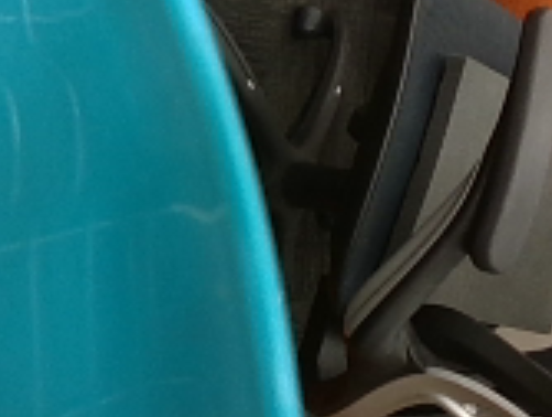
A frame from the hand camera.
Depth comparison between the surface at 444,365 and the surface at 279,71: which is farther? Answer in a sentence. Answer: That would be the surface at 279,71.
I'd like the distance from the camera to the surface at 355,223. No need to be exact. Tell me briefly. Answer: About 117cm.
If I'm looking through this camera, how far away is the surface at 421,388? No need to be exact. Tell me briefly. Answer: Somewhere near 111cm.
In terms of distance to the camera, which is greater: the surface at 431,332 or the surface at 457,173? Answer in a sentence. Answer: The surface at 457,173 is deeper.
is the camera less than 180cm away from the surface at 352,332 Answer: Yes.
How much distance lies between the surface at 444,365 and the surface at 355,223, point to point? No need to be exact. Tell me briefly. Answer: Around 19cm.
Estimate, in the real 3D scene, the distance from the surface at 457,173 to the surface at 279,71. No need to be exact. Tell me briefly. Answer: 51cm or so.
